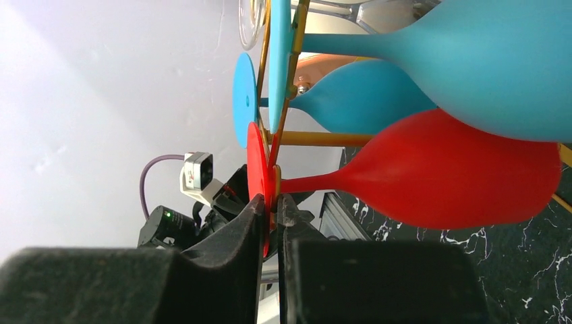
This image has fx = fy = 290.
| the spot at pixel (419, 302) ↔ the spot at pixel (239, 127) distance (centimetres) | 23.8 |
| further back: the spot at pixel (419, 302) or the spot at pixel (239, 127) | spot at pixel (239, 127) |
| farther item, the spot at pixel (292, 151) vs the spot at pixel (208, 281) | spot at pixel (292, 151) |
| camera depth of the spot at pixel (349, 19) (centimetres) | 23.4 |
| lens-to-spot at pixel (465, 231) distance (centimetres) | 42.6 |
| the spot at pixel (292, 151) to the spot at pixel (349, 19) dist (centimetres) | 56.0 |
